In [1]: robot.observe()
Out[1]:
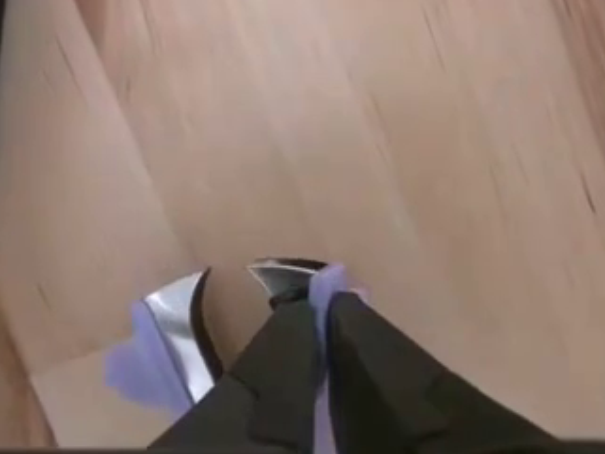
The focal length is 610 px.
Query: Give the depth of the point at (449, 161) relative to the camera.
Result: Approximately 123 mm.
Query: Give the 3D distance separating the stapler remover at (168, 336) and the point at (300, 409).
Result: Approximately 68 mm.
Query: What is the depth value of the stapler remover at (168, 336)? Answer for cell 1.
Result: Approximately 128 mm.
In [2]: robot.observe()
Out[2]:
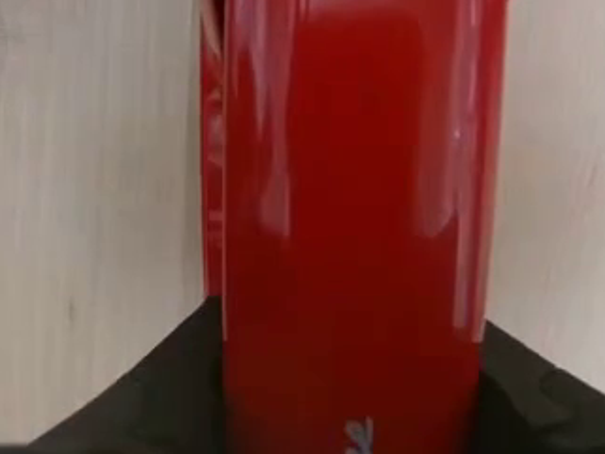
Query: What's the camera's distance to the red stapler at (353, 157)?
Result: Approximately 67 mm.
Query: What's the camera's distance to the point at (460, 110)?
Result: Approximately 67 mm.
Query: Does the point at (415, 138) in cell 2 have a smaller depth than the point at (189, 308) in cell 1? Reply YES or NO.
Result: YES.
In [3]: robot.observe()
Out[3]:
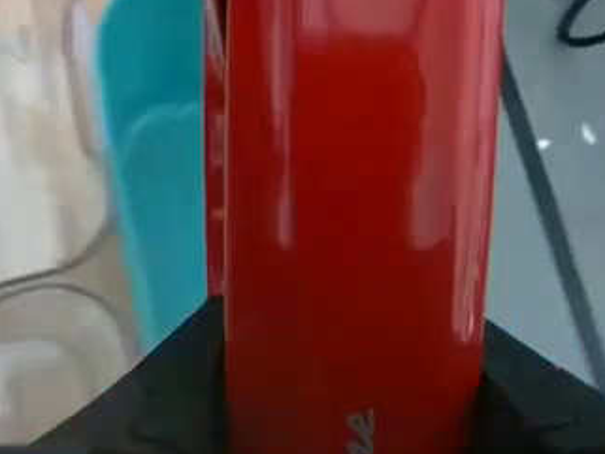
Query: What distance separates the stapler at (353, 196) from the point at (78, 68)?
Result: Approximately 329 mm.
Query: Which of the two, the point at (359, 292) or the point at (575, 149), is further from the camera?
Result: The point at (575, 149).
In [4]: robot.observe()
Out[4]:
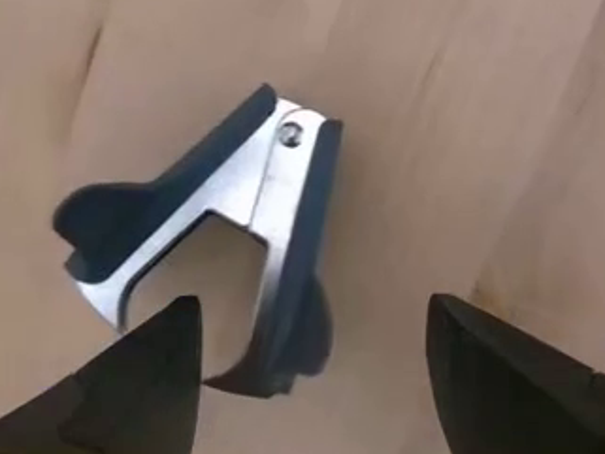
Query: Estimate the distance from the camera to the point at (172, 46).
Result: Approximately 126 mm.
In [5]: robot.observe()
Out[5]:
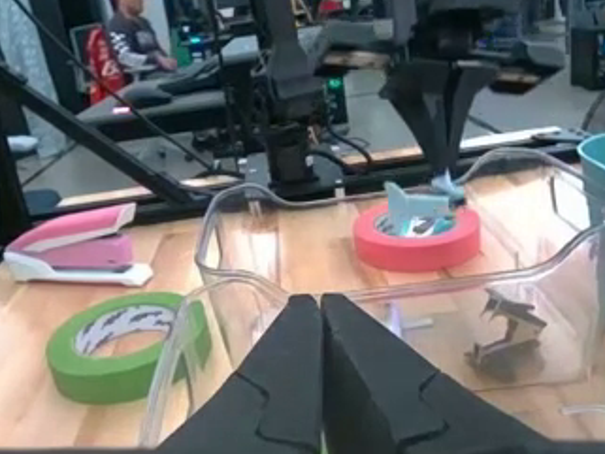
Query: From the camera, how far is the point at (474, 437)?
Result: Approximately 61 mm.
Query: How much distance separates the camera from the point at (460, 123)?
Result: Approximately 445 mm.
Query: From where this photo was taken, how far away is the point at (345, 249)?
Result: Approximately 616 mm.
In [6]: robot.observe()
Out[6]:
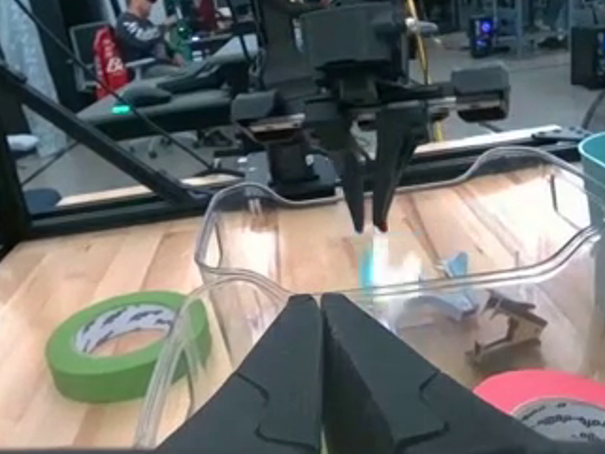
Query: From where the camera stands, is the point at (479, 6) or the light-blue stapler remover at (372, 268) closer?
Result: The light-blue stapler remover at (372, 268).
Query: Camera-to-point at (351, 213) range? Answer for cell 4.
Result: Approximately 128 mm.
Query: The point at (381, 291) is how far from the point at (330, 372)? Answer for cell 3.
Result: Approximately 11 mm.
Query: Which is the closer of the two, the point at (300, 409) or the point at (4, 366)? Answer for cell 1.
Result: The point at (300, 409).
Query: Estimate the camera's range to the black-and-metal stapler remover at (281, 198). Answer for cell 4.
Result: Approximately 108 mm.
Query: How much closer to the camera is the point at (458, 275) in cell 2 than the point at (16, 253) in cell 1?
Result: 64 mm.
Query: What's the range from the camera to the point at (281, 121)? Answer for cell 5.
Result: Approximately 732 mm.
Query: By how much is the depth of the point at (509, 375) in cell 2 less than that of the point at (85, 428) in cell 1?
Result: 62 mm.
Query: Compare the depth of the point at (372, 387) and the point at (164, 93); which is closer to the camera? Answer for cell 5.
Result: The point at (372, 387).
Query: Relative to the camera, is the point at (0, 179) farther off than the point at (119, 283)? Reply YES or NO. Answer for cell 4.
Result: YES.
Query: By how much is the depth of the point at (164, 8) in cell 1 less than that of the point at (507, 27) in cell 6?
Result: 4894 mm.
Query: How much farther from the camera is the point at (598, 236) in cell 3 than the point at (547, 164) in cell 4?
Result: 1491 mm.
